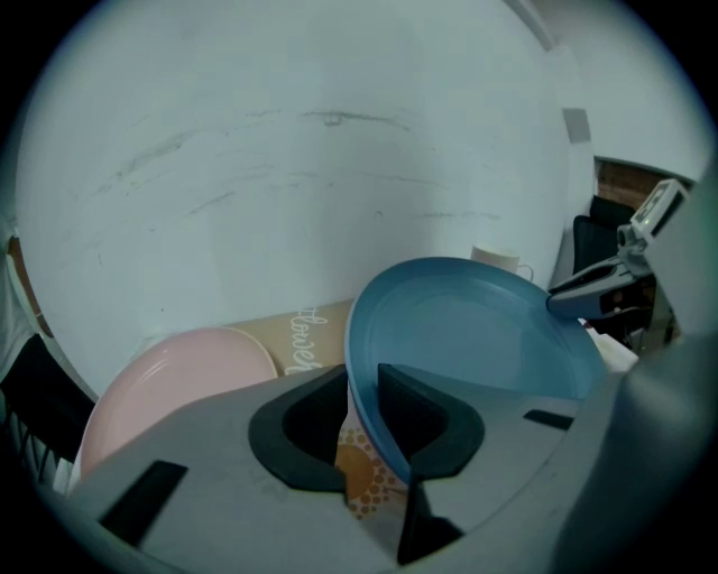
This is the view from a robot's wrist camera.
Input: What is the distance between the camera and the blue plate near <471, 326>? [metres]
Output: 0.154 m
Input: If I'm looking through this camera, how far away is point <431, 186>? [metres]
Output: 0.261 m
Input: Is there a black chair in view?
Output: Yes, there is.
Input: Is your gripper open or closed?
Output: My gripper is partly open, with a small gap between its fingers.
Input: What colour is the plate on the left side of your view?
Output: Light pink.
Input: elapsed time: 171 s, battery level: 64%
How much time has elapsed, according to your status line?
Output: The elapsed time is 171 s.
